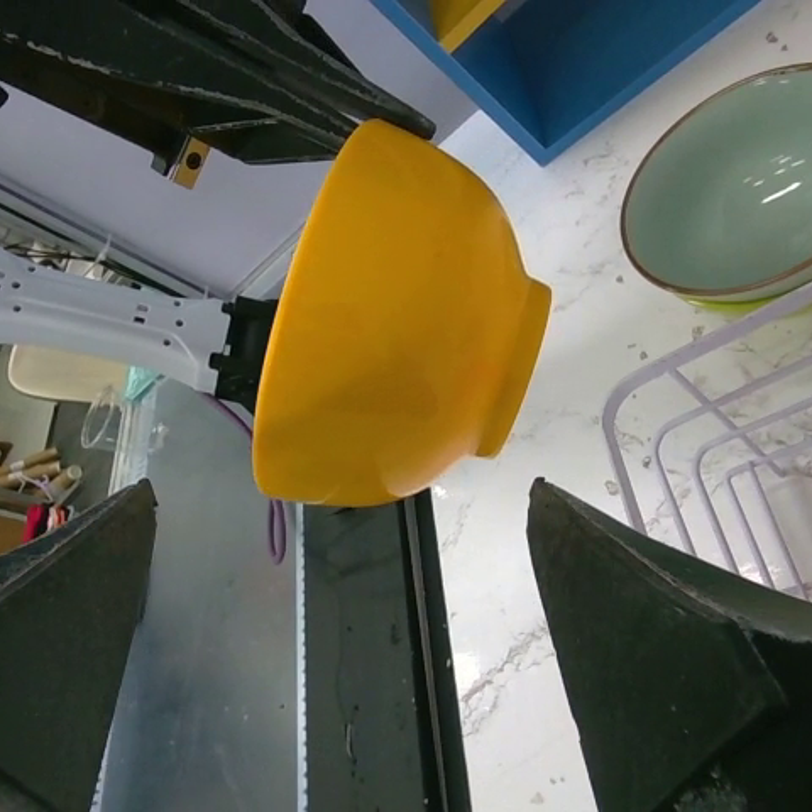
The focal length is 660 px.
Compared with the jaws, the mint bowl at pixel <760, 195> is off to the right.
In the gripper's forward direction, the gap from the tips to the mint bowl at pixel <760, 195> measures 229 mm.
